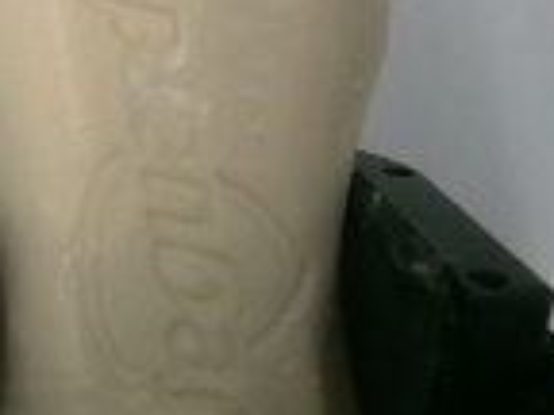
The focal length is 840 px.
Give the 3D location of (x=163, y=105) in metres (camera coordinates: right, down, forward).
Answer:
(-0.010, -0.009, 0.071)

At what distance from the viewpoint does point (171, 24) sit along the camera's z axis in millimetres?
71

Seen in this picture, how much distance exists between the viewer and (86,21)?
7.0 cm

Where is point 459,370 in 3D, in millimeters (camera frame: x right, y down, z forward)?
(14, 13, 72)

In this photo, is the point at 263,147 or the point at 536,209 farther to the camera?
the point at 536,209

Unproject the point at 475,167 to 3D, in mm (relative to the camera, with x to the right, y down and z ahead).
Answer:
(52, -11, 250)

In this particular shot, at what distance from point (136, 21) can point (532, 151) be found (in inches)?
7.91

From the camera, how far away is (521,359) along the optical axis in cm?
7.4

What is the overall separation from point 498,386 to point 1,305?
0.042 m

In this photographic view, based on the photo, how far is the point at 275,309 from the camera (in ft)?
0.246

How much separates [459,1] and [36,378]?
20.8 cm

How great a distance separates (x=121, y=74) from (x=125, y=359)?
2.4 centimetres

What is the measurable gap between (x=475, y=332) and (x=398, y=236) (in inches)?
0.48

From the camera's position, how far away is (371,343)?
8.1 centimetres

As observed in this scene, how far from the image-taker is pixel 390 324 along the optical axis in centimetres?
7.8

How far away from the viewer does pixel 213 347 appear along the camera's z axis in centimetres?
7.2

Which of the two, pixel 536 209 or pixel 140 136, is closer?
pixel 140 136

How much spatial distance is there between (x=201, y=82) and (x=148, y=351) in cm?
2.3

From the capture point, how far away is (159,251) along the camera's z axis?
70 millimetres

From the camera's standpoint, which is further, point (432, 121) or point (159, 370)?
point (432, 121)

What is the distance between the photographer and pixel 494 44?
0.254 meters
